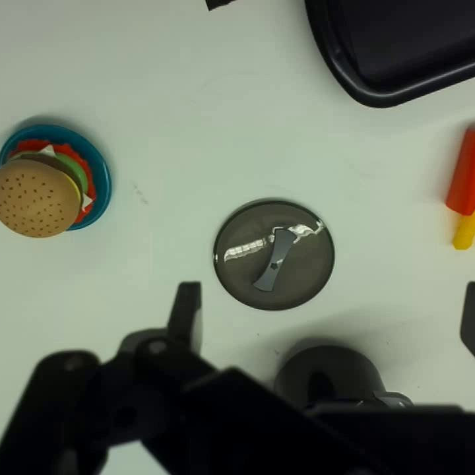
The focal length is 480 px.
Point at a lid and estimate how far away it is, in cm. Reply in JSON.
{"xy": [275, 253], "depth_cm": 44.2}
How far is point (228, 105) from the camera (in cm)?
40.3
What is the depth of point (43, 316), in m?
0.49
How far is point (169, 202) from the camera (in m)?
0.44
